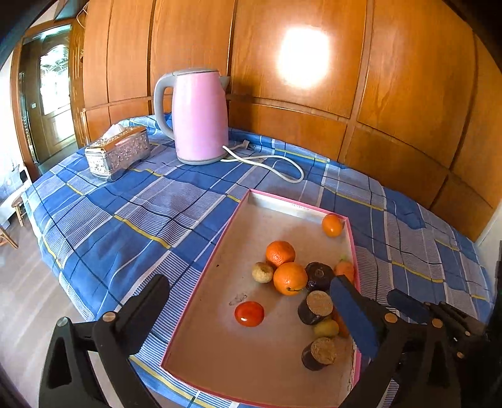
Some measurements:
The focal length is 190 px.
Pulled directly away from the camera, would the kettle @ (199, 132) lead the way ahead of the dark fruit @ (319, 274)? yes
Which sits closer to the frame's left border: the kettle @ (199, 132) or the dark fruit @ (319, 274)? the kettle
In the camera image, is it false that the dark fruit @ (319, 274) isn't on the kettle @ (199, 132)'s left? no
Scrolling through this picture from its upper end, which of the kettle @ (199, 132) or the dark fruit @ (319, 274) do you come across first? the kettle
